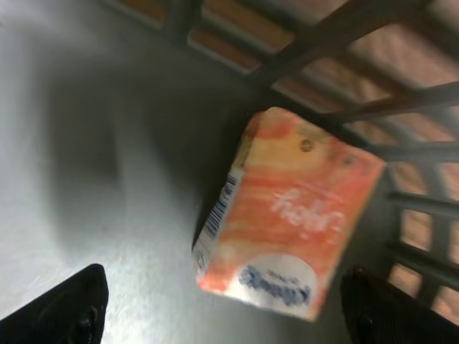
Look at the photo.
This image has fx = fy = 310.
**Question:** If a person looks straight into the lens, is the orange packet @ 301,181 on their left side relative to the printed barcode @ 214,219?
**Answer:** Yes.

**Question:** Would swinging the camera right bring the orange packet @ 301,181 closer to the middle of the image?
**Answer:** Yes.

